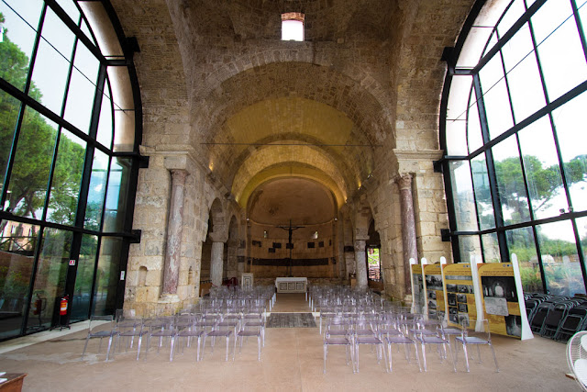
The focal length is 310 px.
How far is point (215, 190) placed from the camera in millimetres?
15117

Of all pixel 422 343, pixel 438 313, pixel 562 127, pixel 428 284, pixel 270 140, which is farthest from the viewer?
pixel 270 140

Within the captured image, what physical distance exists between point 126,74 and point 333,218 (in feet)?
58.8

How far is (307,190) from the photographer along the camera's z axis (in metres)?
27.2

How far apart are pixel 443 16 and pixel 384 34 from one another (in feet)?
7.76

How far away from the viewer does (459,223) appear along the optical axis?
34.3 feet

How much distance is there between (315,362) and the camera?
5125mm

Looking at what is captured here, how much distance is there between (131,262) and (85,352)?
14.7 feet

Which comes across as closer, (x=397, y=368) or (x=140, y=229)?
(x=397, y=368)

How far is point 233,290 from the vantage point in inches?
585

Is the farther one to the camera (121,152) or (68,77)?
(121,152)

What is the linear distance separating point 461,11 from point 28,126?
12.0 m

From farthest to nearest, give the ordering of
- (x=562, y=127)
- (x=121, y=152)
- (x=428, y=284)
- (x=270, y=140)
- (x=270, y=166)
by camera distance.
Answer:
(x=270, y=166) → (x=270, y=140) → (x=121, y=152) → (x=428, y=284) → (x=562, y=127)

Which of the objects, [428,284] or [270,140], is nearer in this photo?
[428,284]

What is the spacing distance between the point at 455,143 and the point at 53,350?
1236 cm

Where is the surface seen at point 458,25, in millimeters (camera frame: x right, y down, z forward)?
(5143, -5329, 9734)

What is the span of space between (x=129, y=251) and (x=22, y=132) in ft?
15.4

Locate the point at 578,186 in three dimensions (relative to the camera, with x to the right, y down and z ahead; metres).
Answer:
(6.07, -0.20, 6.64)

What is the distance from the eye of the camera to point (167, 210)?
10.5m

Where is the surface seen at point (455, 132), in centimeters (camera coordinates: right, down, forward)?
(565, -221, 1088)

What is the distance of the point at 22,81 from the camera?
22.0 ft

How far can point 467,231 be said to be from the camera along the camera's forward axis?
10.2 meters

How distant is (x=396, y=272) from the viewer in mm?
11188
